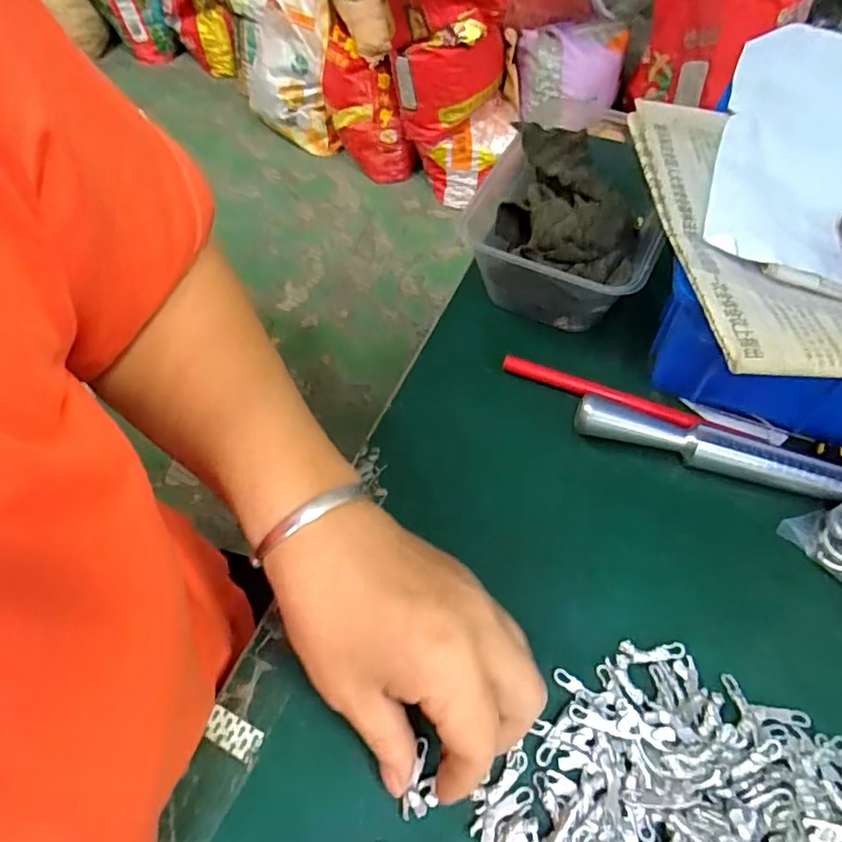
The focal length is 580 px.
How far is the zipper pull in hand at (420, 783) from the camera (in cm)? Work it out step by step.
Edge pixels: (419, 737), (419, 819)
Physical span ≈ 3.3 cm
Span in the image = 819 - 737 = 82 px
Depth = focal length · physical span / span in the image = 580 · 3.3 / 82 = 23.3 cm
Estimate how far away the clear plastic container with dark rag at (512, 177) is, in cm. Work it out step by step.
Edge pixels: (564, 99), (566, 331)
Physical span ≈ 14.9 cm
Span in the image = √((566 - 564)² + (331 - 99)²) = 232 px
Depth = focal length · physical span / span in the image = 580 · 14.9 / 232 = 37.2 cm
